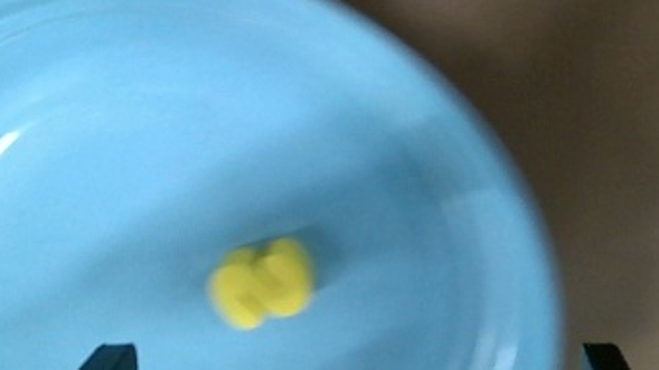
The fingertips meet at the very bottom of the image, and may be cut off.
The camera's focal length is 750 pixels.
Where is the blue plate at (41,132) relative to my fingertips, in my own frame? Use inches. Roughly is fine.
left by 3, up by 2, forward by 1

